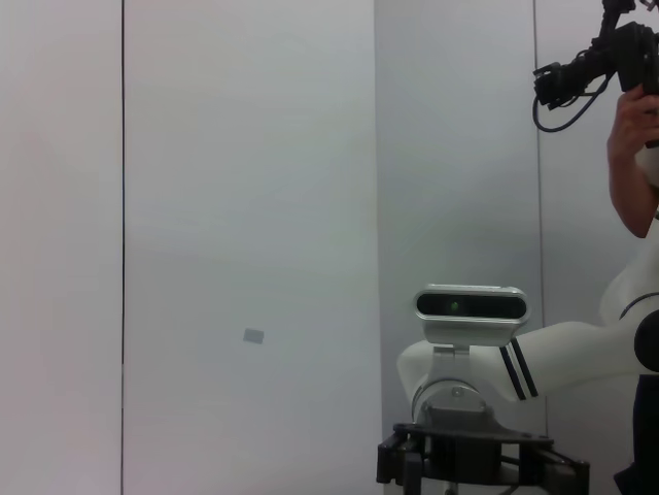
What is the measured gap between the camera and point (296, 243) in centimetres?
98.9

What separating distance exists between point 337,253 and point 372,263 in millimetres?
60

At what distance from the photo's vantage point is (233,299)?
96.5 centimetres

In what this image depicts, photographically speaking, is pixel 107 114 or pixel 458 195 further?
pixel 458 195

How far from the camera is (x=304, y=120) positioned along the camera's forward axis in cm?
100.0

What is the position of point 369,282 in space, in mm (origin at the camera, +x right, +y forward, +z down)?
(75, 1011, 51)

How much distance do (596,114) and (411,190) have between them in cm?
43.8

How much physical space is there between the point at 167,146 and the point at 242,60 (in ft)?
0.592

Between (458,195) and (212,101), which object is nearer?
(212,101)

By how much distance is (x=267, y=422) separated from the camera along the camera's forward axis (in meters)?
0.967

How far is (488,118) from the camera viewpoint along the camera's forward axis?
1370 mm

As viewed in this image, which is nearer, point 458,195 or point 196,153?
point 196,153

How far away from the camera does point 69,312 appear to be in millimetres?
848

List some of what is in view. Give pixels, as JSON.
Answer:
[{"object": "person", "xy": [633, 124]}]

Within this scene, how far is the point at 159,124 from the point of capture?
37.39 inches

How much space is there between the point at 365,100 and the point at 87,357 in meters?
0.575

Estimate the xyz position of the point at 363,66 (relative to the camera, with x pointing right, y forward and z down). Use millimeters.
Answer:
(67, 1025, -299)

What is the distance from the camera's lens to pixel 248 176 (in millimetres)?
978
